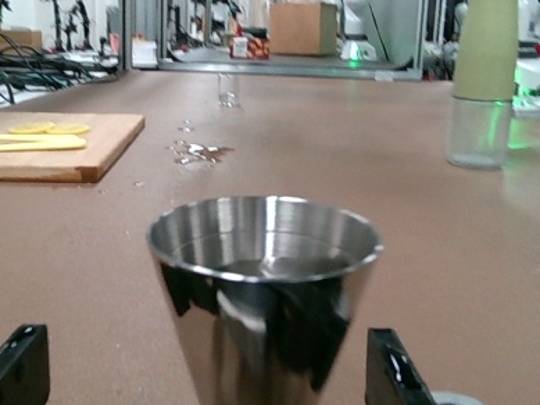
what's the in-plane offset to the shiny metal cone-shaped cup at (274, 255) from the tool tip's line
Use centimeters. Return JSON. Use signs: + is right and down.
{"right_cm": 1.8, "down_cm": -3.5}
I want to know how far the shiny metal cone-shaped cup is from the camera. Use centimeters. Return JSON.
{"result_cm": 13.3}
